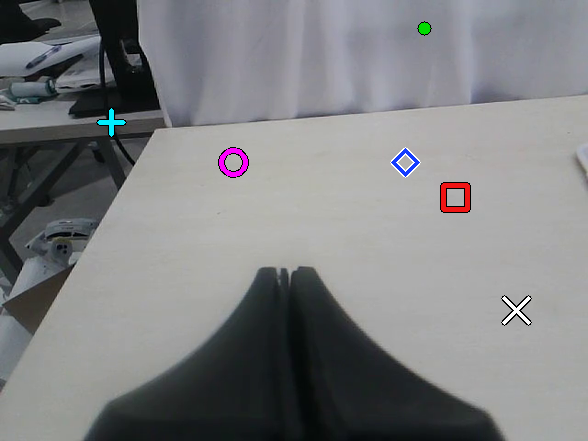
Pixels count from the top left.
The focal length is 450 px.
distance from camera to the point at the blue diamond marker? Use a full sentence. The depth of the point at the blue diamond marker is 55.0 centimeters.
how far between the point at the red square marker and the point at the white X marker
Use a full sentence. The estimated distance from the point at the white X marker to the point at the red square marker is 15.7 centimeters.
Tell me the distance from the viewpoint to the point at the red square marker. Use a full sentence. The point at the red square marker has a depth from the camera of 47.9 centimeters.
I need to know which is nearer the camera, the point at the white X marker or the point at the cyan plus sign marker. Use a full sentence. Between the point at the white X marker and the point at the cyan plus sign marker, the lens is nearest to the point at the white X marker.
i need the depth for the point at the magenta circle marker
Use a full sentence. The camera is separated from the point at the magenta circle marker by 59.0 centimeters.
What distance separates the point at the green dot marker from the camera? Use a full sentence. The distance between the lens and the point at the green dot marker is 61.7 centimeters.
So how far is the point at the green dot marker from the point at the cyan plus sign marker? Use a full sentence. Measured point to point, the point at the green dot marker and the point at the cyan plus sign marker are 51.0 centimeters apart.
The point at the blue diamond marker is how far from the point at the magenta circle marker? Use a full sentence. Taking depth into account, the point at the magenta circle marker and the point at the blue diamond marker are 21.8 centimeters apart.
